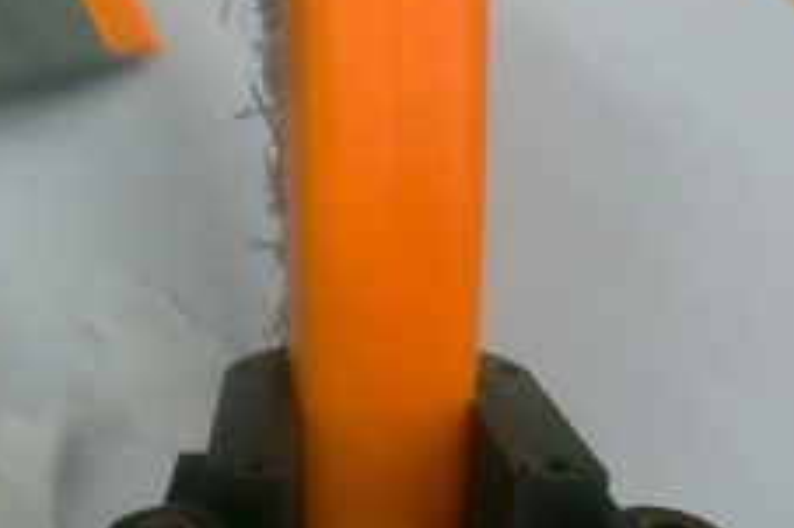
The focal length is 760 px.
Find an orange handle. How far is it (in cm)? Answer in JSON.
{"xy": [383, 12], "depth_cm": 8.0}
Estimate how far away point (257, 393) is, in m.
0.096
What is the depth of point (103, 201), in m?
0.213
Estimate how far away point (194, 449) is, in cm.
19.6
